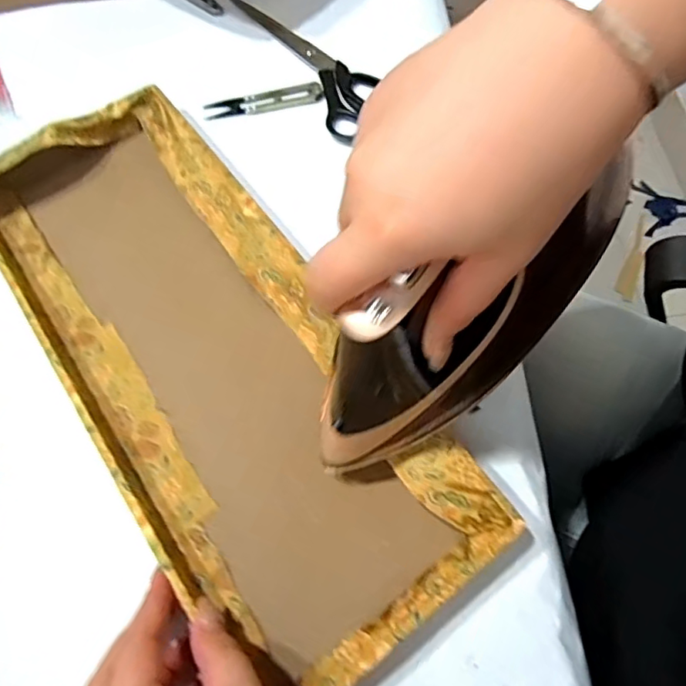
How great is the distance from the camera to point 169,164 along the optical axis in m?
0.443

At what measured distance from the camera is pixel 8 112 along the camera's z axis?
507 millimetres

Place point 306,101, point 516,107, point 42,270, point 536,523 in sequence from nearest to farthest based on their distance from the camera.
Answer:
point 516,107, point 536,523, point 42,270, point 306,101

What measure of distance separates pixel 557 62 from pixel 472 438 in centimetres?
23.7

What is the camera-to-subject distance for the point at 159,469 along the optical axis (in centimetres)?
36.3

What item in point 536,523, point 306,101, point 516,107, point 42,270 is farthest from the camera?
point 306,101

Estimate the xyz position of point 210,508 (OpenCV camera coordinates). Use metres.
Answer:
(-0.079, 0.098, 0.351)

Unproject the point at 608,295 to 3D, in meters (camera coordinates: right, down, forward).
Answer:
(0.571, -0.103, 1.186)

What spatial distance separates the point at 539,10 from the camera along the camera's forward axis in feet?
0.562

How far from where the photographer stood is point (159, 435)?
0.373m

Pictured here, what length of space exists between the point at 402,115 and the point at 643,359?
0.387 metres

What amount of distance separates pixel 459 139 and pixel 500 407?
22.3 centimetres

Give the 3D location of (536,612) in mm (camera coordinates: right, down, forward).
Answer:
(109, 151, 323)

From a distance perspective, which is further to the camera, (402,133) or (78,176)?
(78,176)

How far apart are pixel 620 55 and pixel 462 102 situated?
0.165 feet

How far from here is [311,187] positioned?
47.0 cm

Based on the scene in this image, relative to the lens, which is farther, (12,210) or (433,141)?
(12,210)

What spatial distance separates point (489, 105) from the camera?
184mm

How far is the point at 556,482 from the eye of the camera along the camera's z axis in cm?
49.4

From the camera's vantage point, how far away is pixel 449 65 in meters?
0.188

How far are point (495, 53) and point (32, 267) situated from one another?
0.374 m

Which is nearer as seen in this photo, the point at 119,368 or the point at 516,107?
the point at 516,107

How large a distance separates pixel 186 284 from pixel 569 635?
353mm
